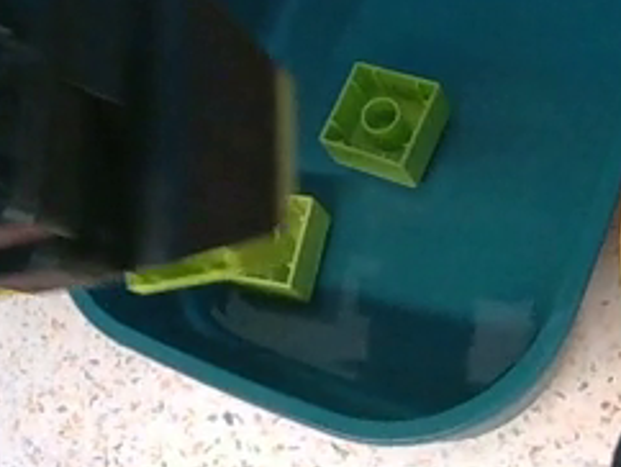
To fit around the small green brick at <386, 124>, the fingers should spread 0.036 metres.
